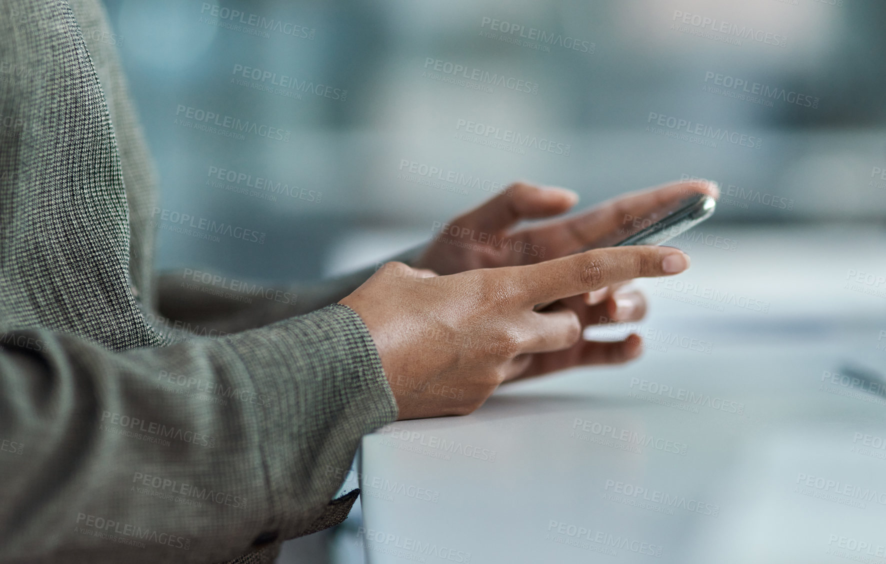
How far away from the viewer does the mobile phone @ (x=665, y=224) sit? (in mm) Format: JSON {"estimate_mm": 490}
